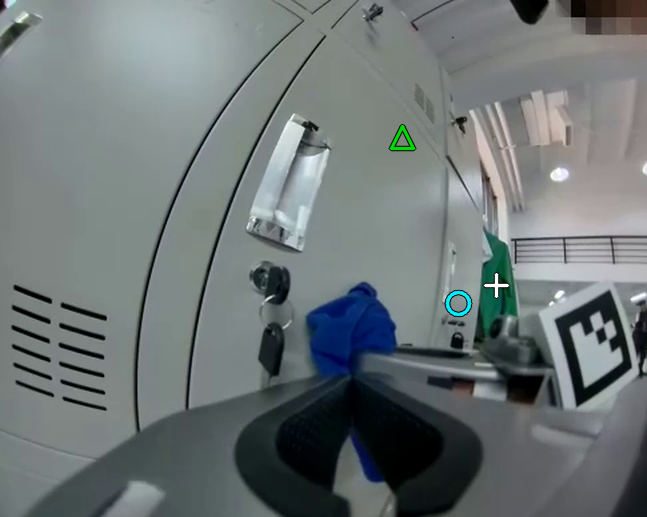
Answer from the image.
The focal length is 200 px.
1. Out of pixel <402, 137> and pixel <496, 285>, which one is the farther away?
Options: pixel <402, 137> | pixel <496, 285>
pixel <496, 285>
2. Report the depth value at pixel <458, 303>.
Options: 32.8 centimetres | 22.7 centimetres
32.8 centimetres
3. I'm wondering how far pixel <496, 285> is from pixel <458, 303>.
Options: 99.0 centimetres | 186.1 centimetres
99.0 centimetres
